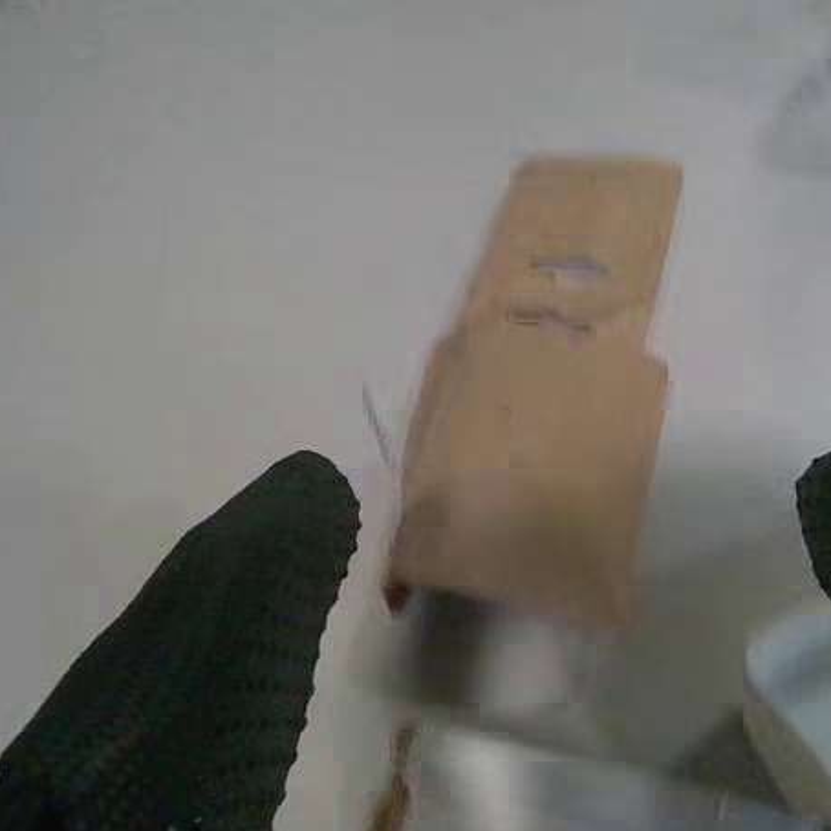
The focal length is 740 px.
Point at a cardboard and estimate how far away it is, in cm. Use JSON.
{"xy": [539, 412], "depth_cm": 18.8}
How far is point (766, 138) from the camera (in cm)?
23.4
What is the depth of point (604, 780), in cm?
12.0
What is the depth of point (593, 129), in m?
0.255
